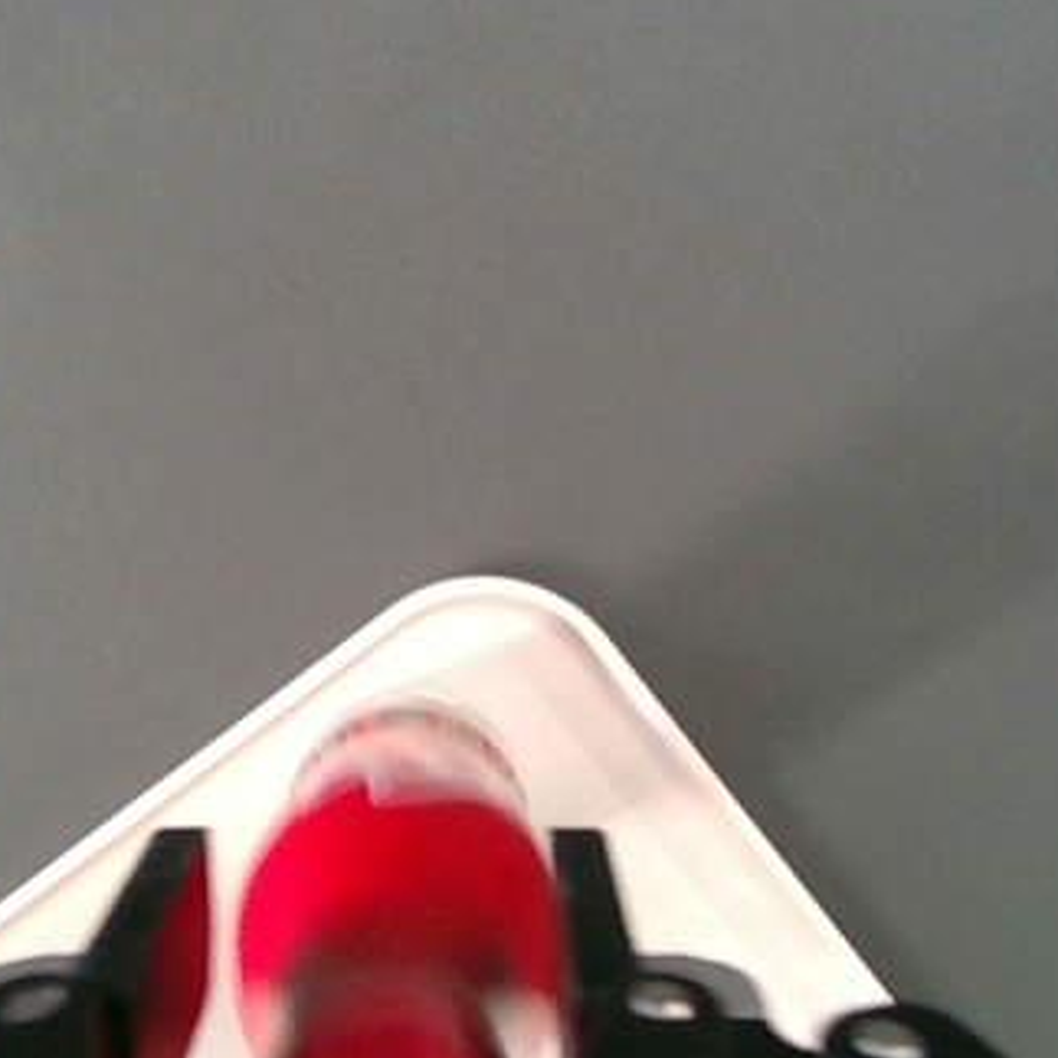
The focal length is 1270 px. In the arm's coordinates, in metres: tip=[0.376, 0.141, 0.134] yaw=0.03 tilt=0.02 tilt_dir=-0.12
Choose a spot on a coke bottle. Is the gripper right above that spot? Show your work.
Coke bottle: pixel (397, 935)
Spot straight below the gripper: (361, 894)
Offset right in the picture ~ 0.005 m
Offset up in the picture ~ 0.008 m, ignoring height (the point only appears below the landing spot because of the viewpoint)
Picture right, in the arm's axes = (cos(yaw), sin(yaw)) = (cos(0.03), sin(0.03)) = (1.000, 0.030)
Picture up, in the arm's axes = (-sin(yaw), cos(yaw)) = (-0.030, 1.000)
Move = offset right * picture right + offset up * picture up = 0.005 * (1.000, 0.030) + 0.008 * (-0.030, 1.000) = (0.005, 0.008) m
Goal = tip + move = (0.376, 0.141) + (0.005, 0.008) = (0.381, 0.149) m
Length of the move = sqrt(0.005**2 + 0.008**2) = 0.009 m
Lined up (within 0.02 m)? 0.009 < 0.02, so yes
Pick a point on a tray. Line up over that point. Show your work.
Tray: pixel (689, 804)
Spot straight below the gripper: (361, 894)
Offset right in the picture ~ 0.067 m
Offset up in the picture ~ -0.044 m, ignoring height (the point only appears above the landing spot because of the viewpoint)
Picture right, in the arm's axes = (cos(yaw), sin(yaw)) = (cos(0.03), sin(0.03)) = (1.000, 0.030)
Picture up, in the arm's axes = (-sin(yaw), cos(yaw)) = (-0.030, 1.000)
Move = offset right * picture right + offset up * picture up = 0.067 * (1.000, 0.030) + (-0.044) * (-0.030, 1.000) = (0.068, -0.042) m
Goal = tip + move = (0.376, 0.141) + (0.068, -0.042) = (0.444, 0.099) m
Length of the move = sqrt(0.068**2 + (-0.042)**2) = 0.080 m
Lined up before moving (within 0.02 m)? 0.080 >= 0.02, so no
